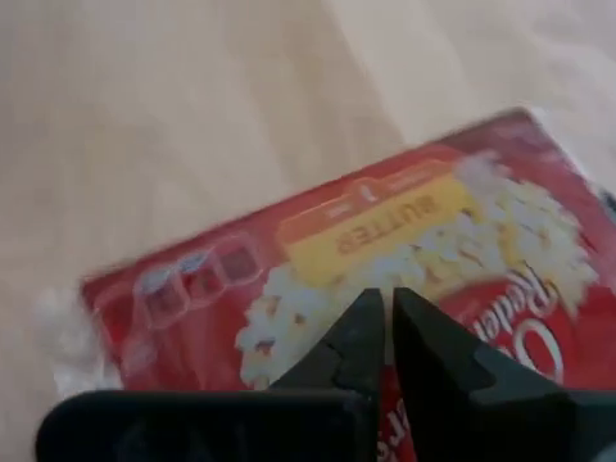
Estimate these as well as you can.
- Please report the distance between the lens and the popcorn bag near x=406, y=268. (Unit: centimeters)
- Roughly 11.3 cm.
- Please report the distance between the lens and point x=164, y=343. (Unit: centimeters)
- Roughly 10.0 cm.
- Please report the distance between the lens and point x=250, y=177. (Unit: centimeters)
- Roughly 13.5 cm.
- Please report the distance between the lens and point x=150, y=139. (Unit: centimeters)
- Roughly 13.4 cm.
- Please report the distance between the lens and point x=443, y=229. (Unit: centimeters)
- Roughly 12.0 cm.
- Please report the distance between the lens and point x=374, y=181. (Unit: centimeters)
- Roughly 12.5 cm.
